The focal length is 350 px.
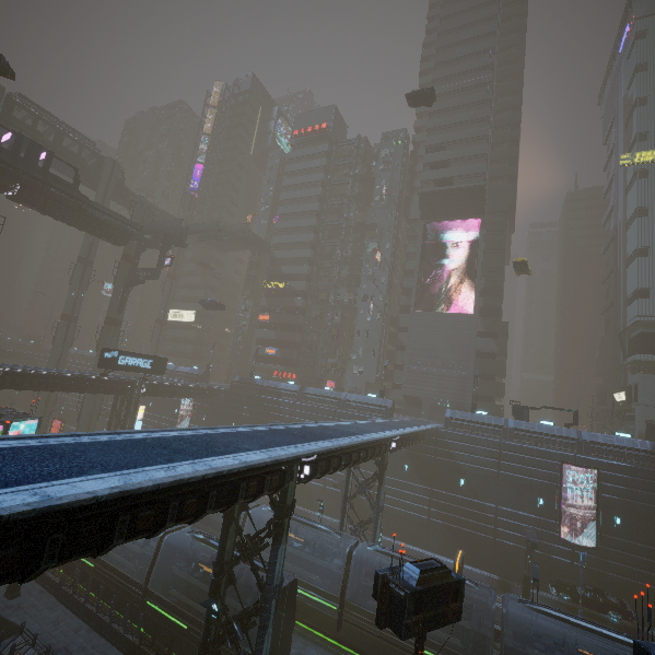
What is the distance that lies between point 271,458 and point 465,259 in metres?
68.7

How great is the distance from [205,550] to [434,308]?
57.4 m

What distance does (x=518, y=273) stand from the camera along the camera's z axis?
44.4 meters

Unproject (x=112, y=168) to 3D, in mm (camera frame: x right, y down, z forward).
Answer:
(-34777, -25643, 55562)

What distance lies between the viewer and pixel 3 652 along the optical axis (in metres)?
16.1

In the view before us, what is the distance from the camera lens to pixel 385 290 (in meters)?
56.9

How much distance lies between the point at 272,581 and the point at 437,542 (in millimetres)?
27746

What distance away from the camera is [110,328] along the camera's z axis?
46.5 metres

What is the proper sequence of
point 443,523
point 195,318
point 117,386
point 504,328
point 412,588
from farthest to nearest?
point 195,318, point 504,328, point 117,386, point 443,523, point 412,588

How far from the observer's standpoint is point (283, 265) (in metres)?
63.8

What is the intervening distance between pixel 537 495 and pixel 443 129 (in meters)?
50.5

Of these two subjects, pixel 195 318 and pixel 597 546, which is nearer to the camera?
pixel 597 546

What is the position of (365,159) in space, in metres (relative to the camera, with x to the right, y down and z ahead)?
(7.20, -31.86, 65.82)

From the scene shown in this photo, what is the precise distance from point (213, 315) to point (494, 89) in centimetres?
6638

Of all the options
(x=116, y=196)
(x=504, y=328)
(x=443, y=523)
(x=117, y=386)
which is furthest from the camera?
(x=116, y=196)

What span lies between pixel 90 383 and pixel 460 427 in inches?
1521

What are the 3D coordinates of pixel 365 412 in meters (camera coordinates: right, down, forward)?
(4.50, 10.02, 41.52)

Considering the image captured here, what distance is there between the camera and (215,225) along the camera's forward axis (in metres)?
54.7

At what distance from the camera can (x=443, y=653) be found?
18.6 meters

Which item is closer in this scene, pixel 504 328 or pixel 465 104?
pixel 504 328

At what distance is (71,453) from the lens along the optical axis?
27.0 feet

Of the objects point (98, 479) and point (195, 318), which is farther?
point (195, 318)

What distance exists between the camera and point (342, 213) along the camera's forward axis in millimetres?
63719
